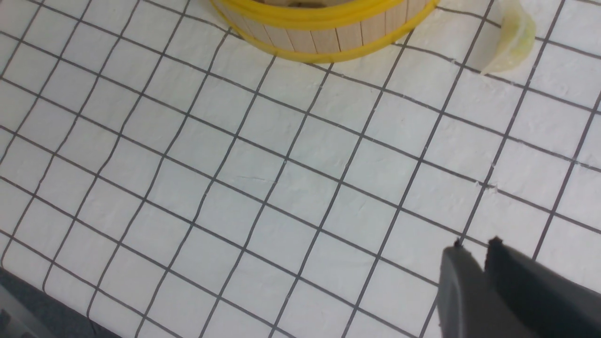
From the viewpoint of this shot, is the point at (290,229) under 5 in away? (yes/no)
No.
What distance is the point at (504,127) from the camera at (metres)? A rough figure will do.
Somewhere near 0.31 m.
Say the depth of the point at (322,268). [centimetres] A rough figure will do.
About 32 cm from the camera.
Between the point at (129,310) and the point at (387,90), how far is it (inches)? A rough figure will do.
About 10 in apart.
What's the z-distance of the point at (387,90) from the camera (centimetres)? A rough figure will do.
The point at (387,90) sits about 33 cm away.
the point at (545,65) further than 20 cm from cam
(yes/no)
Yes.
